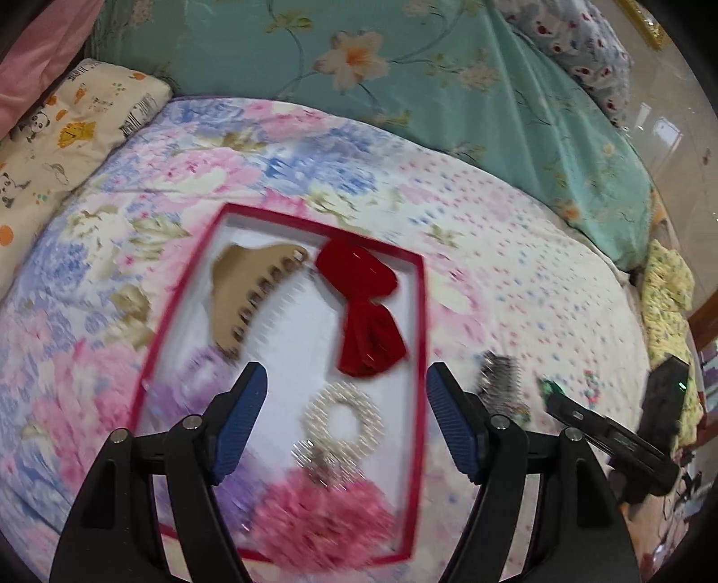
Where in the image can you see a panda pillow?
[67,134]

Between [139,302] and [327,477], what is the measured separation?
0.21 metres

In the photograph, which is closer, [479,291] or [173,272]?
[173,272]

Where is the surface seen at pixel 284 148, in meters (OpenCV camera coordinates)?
(-0.086, -0.204, 0.346)

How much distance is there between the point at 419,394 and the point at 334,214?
0.700 feet

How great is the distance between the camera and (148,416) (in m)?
0.15

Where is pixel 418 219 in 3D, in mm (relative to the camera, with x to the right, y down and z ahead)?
(98, -101, 355)

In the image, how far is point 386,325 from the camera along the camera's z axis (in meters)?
0.24

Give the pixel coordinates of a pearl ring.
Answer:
[343, 414]

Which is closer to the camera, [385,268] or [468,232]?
[385,268]

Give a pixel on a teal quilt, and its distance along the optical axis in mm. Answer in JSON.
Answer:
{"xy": [404, 67], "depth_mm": 299}

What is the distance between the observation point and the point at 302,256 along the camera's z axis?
24.5 cm

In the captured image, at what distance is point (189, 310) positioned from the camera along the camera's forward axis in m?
0.20

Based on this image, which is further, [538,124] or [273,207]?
[538,124]

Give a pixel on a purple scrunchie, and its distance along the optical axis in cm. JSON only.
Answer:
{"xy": [179, 390], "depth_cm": 15.9}

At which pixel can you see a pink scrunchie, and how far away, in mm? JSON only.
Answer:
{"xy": [323, 520], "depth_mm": 131}

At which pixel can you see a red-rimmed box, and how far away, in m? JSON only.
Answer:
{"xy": [422, 314], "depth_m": 0.250}

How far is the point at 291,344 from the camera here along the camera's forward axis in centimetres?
22.1

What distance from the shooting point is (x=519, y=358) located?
28.6cm

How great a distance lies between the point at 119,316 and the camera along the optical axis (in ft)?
0.58

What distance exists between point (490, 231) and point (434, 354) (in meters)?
0.28

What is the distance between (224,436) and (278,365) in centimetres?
14.0

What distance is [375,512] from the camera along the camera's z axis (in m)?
0.14
